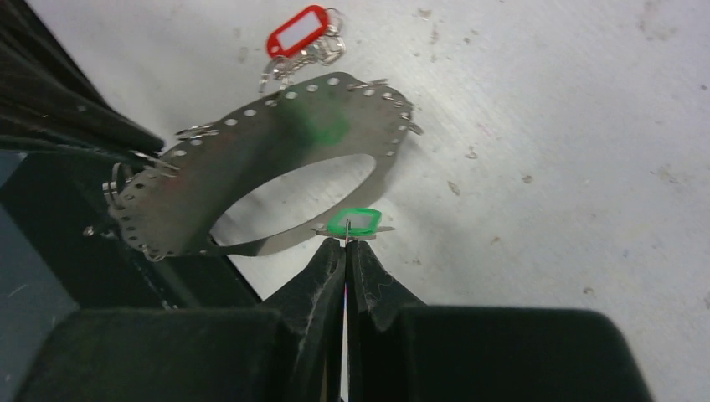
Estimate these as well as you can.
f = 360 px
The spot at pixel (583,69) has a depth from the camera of 21.4 cm.
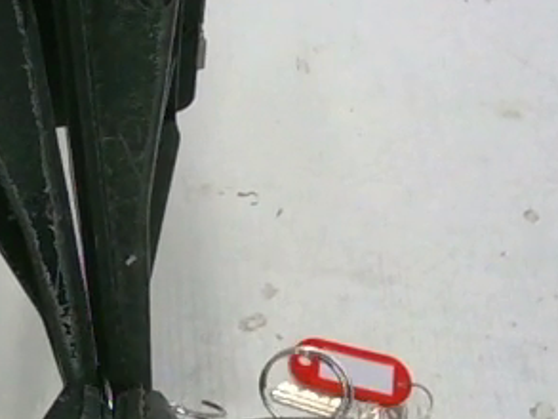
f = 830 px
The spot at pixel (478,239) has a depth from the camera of 38.9 cm.
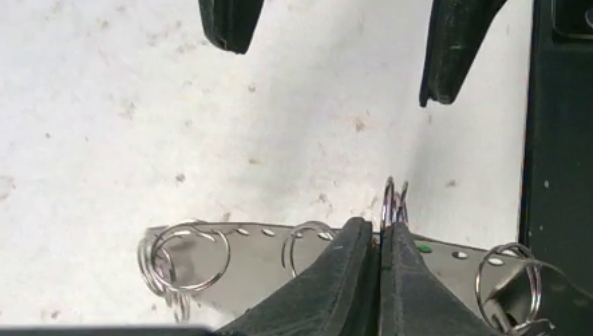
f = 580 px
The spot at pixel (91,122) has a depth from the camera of 40.0 cm.
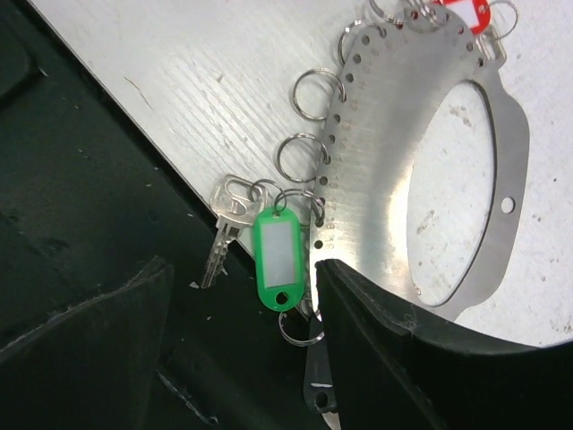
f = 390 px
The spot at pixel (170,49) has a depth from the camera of 16.6 cm.
